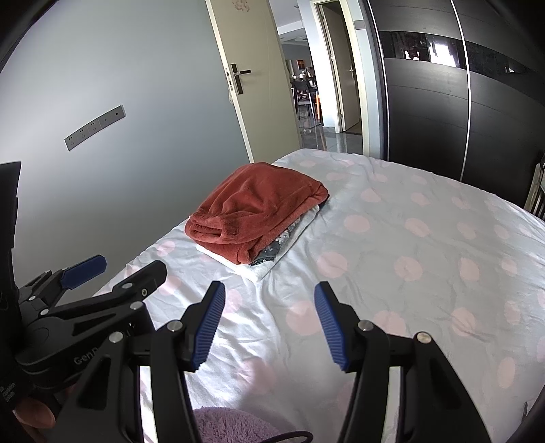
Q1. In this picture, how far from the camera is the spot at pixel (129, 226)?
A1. Maybe 1.29 m.

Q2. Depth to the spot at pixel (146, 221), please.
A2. Looks like 1.38 m.

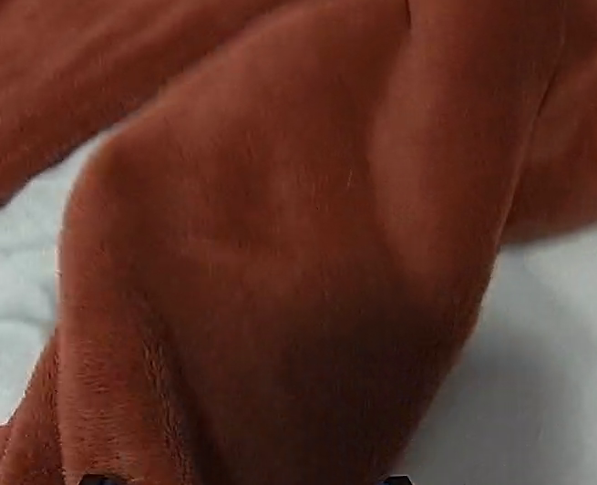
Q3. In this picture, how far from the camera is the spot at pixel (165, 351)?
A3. Maybe 0.12 m.

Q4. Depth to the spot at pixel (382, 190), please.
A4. Looks like 0.14 m.

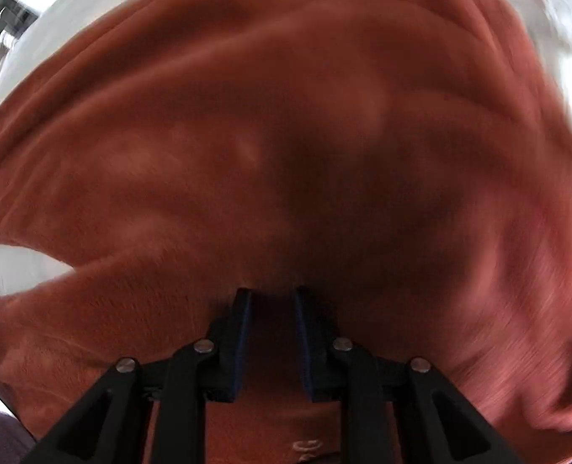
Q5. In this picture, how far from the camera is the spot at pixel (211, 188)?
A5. Maybe 0.12 m.

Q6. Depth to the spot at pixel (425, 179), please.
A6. Looks like 0.11 m.

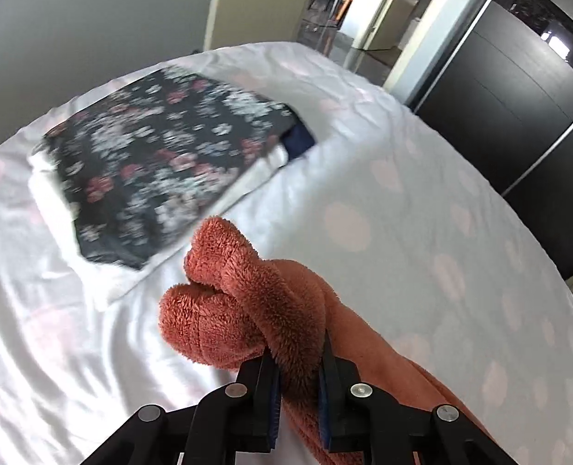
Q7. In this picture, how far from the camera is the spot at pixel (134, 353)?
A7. Maybe 0.28 m.

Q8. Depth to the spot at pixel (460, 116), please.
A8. Looks like 1.40 m.

